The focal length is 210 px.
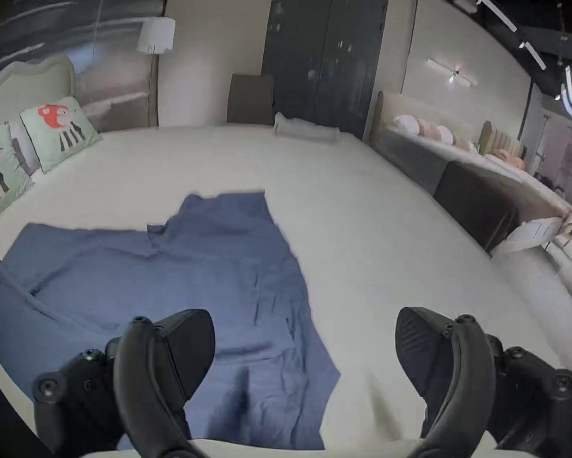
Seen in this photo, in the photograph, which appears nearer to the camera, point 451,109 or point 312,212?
point 312,212

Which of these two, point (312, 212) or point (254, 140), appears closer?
point (312, 212)

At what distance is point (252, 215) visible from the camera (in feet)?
1.14

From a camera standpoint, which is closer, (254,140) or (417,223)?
(417,223)

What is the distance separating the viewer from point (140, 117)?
1.82 meters

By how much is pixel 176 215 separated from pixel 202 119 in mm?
2518

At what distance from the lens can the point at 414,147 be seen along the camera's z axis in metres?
1.67

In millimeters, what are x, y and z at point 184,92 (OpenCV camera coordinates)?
(-1300, -1626, 2052)

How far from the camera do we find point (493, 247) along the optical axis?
2.817ft

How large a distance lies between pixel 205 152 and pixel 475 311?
786 mm

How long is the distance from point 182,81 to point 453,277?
2.96m

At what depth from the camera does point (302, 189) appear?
1.537ft

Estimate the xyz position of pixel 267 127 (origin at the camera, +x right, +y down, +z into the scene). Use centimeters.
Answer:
(-10.8, -53.9, 103.6)

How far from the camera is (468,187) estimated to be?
1042mm

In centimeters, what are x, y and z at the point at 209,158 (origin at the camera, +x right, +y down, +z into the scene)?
(-23.6, -20.9, 59.1)

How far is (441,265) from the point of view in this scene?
0.29m

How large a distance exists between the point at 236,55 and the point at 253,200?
2.53 m

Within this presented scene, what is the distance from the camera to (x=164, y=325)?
73 mm

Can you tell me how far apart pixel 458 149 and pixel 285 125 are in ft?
8.06

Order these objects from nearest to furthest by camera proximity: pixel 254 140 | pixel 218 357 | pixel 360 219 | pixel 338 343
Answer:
pixel 218 357, pixel 338 343, pixel 360 219, pixel 254 140

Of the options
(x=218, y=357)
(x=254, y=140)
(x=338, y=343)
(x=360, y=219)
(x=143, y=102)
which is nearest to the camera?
(x=218, y=357)

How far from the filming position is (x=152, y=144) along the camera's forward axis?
70.4 cm

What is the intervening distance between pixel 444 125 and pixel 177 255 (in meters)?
3.41
